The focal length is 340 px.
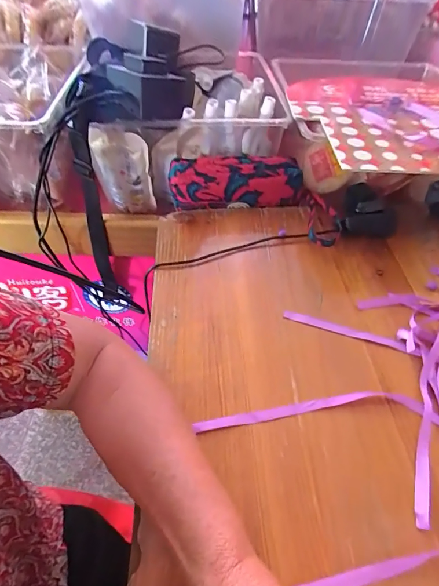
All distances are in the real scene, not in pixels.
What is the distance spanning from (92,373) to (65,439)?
92.4 centimetres

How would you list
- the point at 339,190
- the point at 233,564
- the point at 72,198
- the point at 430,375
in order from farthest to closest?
the point at 72,198, the point at 339,190, the point at 430,375, the point at 233,564

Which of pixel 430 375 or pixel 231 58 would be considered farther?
pixel 231 58

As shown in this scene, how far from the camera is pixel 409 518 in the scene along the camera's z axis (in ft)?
0.76

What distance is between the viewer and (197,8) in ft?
2.35

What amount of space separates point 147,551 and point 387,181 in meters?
0.54

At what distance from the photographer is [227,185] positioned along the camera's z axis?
1.617 ft

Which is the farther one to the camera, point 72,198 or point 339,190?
point 72,198

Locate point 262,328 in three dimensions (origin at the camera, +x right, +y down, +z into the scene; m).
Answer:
(0.048, 0.041, 0.366)

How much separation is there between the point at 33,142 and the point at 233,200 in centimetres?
28.3

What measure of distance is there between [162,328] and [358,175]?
1.141 feet

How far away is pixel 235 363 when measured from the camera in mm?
340

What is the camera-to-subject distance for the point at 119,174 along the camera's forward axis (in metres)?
0.53

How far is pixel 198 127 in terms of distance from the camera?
0.48 metres

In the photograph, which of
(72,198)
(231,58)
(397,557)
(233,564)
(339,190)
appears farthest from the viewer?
(231,58)

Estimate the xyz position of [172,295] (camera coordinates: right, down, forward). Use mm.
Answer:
(-53, 6, 402)

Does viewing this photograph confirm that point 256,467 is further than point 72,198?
No

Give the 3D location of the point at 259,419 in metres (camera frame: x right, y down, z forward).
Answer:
(0.036, 0.113, 0.290)

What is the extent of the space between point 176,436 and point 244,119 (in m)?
0.41

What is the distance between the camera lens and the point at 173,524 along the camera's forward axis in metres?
0.19

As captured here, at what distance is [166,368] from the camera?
33.6 cm

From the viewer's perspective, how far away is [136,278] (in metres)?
0.64

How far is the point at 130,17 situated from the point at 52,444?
3.389 feet
